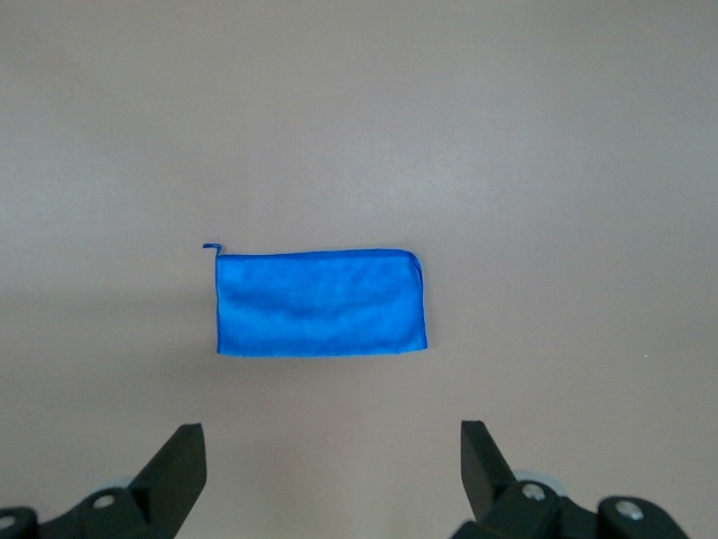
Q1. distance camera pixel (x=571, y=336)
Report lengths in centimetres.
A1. 63.8

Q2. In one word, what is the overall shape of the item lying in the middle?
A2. Rectangular

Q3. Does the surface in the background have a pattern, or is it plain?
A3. Plain, with a soft sheen

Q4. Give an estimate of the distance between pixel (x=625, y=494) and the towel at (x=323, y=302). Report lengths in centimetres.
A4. 55.4

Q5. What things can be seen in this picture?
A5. A folded blue cloth and two black gripper fingers

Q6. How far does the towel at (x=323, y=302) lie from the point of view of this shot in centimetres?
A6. 63.0

